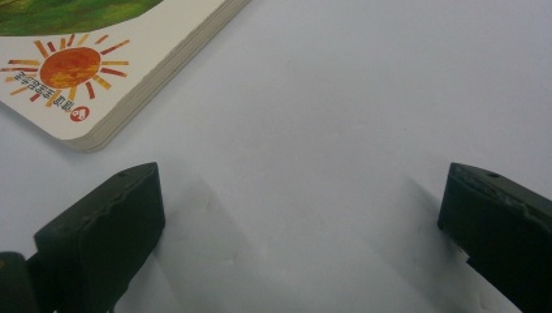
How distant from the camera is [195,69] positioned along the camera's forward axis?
0.417 ft

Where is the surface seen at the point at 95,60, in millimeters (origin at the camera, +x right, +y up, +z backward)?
(-73, 39, -114)

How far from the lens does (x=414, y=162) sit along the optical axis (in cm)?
10.6

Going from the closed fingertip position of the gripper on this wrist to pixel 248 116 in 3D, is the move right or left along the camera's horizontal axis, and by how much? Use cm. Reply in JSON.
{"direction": "left", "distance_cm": 2.0}

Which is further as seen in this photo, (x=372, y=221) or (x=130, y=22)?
(x=130, y=22)

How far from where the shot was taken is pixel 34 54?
0.379 ft

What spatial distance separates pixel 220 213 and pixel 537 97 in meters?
0.14

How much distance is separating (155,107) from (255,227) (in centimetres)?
6.6

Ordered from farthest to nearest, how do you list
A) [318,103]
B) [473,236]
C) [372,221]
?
[318,103], [372,221], [473,236]

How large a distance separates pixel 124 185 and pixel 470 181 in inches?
3.41

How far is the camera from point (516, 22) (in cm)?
13.9

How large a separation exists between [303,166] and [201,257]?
4.7 centimetres

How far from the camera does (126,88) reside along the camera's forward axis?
10.8 cm

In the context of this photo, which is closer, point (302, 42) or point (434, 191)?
point (434, 191)

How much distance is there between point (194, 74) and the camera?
125mm

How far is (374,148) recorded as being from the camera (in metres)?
0.11

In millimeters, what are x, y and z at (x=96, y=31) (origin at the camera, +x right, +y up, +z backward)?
(-77, 54, -122)

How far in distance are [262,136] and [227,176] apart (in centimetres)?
2.1

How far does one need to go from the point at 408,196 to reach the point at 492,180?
0.105 feet

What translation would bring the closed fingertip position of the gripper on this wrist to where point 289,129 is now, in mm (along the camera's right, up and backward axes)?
(-3, 17, 0)

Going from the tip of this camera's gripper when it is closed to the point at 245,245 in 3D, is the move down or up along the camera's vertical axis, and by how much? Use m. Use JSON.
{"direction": "down", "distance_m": 0.023}

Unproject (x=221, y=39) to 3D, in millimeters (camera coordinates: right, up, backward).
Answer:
(-26, 56, -135)

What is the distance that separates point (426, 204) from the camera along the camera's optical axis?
98mm

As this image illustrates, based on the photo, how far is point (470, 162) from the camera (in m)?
0.11

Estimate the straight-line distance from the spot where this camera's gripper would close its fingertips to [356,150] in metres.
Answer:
0.02

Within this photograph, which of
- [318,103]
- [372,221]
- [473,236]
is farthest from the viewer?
[318,103]

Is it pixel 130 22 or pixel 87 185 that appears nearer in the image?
pixel 87 185
